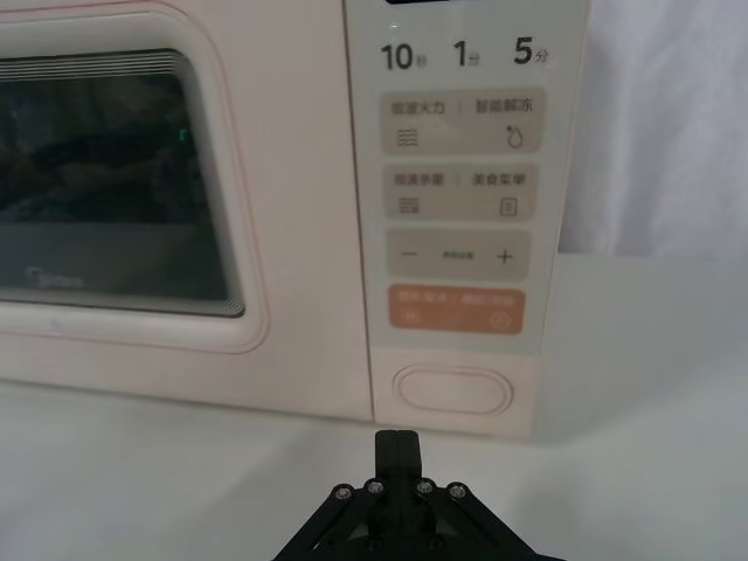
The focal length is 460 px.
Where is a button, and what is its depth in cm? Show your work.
Location: (451, 389)
Opposite edges: (394, 386), (512, 394)
Apparent size = √((512 - 394)² + (394 - 386)²) = 118 px
Real size ≈ 5.7 cm
Depth = focal length · real size / apparent size = 460 · 5.7 / 118 = 22.2 cm
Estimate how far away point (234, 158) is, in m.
0.192
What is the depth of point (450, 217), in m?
0.183
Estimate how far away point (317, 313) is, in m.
0.219
